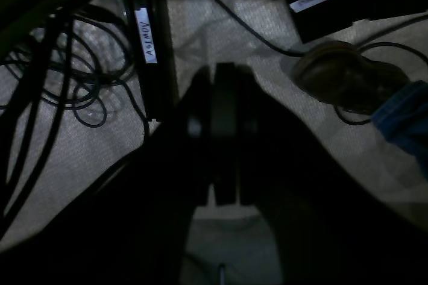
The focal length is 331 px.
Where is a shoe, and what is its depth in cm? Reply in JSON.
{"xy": [341, 74], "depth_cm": 52.0}
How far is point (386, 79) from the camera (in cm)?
53.8
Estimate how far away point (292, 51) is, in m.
0.585
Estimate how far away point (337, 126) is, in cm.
68.7
